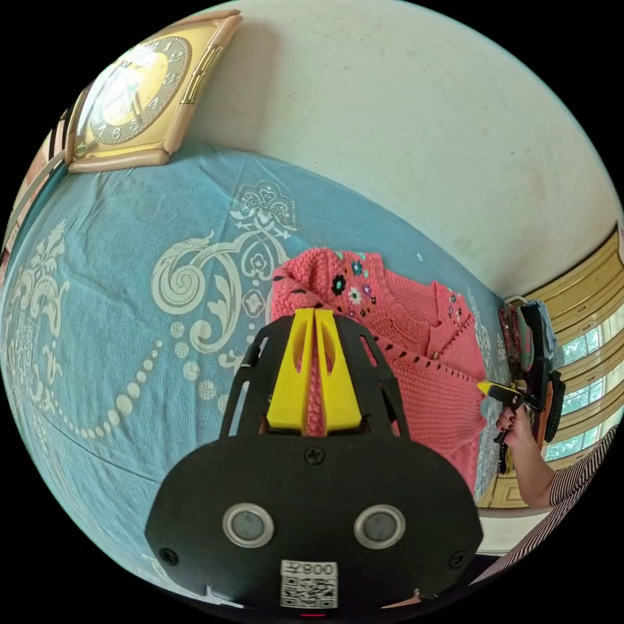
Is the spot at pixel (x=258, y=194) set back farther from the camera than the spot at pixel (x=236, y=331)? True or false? True
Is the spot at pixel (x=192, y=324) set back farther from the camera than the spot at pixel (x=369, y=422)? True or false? True
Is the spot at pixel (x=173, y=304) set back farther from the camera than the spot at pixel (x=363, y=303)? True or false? False
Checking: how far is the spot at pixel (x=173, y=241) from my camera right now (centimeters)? 19.5 cm
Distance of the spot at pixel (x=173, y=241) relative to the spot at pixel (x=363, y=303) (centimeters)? 29.6 cm
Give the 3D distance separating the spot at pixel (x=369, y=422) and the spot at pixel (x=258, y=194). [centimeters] 36.8 cm
